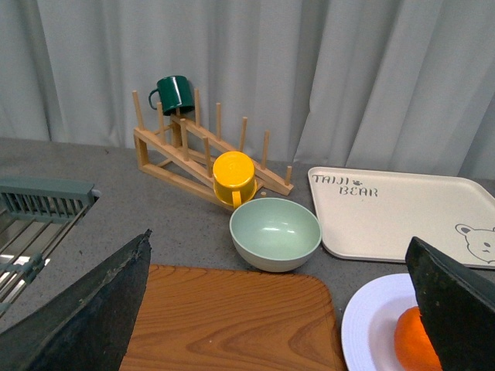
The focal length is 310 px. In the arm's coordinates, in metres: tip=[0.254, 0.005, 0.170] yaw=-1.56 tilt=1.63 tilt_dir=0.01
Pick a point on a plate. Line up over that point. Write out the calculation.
Plate: pixel (371, 325)
Spot straight below the gripper: below the picture
Error right in the picture ≈ 0.149 m
Error up in the picture ≈ 0.175 m
Picture right, in the arm's axes = (cos(yaw), sin(yaw)) = (cos(-1.56), sin(-1.56)) = (0.011, -1.000)
Picture up, in the arm's axes = (-sin(yaw), cos(yaw)) = (1.000, 0.011)
Move = error right * picture right + error up * picture up = 0.149 * (0.011, -1.000) + 0.175 * (1.000, 0.011) = (0.177, -0.147) m
New position = tip + move = (0.254, 0.005) + (0.177, -0.147) = (0.431, -0.142) m
Length of the move = sqrt(0.177^2 + (-0.147)^2) = 0.230 m
Lined up already (within 0.02 m)? 0.230 >= 0.02, so no
